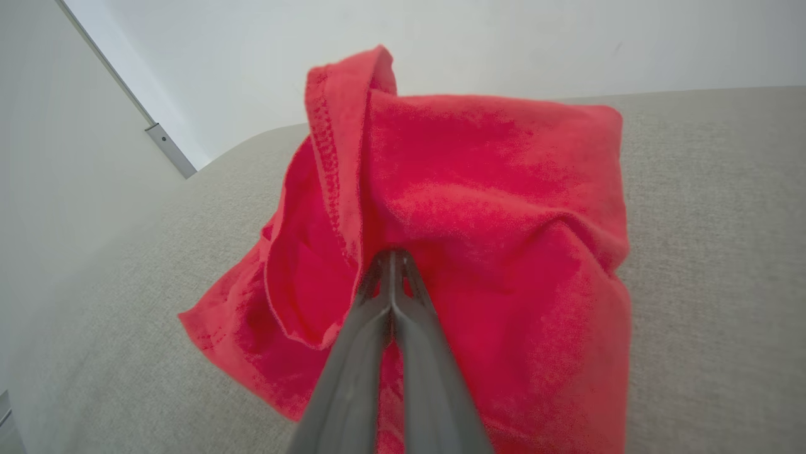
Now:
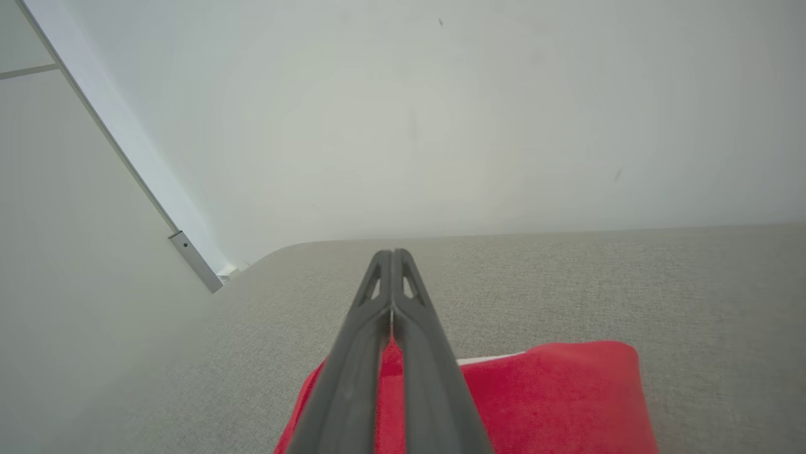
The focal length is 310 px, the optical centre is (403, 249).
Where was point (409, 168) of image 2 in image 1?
[402, 37]
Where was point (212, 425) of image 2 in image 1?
[205, 250]
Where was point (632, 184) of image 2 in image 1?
[635, 55]
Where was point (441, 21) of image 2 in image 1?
out of view
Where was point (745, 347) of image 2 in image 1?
[720, 142]
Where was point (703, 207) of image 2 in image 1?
[701, 83]
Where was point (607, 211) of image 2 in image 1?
[605, 88]
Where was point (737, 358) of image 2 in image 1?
[710, 150]
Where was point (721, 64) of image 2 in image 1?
out of view
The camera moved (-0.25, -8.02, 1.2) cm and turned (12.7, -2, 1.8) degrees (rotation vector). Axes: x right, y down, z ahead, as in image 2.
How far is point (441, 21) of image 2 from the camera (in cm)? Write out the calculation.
Same point in image 1: out of view, so can't triangulate
Depth by eye ~ 40.3 cm
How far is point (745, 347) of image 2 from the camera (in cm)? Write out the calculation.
Same point in image 1: (720, 142)
Lens distortion: too large to triangulate
Depth by eye ~ 15.6 cm
